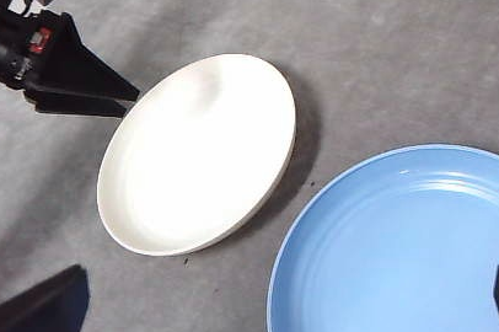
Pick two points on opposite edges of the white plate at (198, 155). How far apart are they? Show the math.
Physical size ~ 19.5 cm
Opposite edges: (121, 243), (274, 68)
Size in the image = sqrt((274 - 121)**2 + (243 - 68)**2) = 232 px
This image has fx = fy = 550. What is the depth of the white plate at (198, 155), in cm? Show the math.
Distance from the camera = focal length * physical size / size in the image = 550 * 19.5 / 232 = 46.2 cm
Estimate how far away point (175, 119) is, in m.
0.532
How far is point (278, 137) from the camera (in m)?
0.455
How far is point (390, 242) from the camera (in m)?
0.372
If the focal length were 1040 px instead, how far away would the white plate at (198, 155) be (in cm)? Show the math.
Distance from the camera = focal length * physical size / size in the image = 1040 * 19.5 / 232 = 87.4 cm
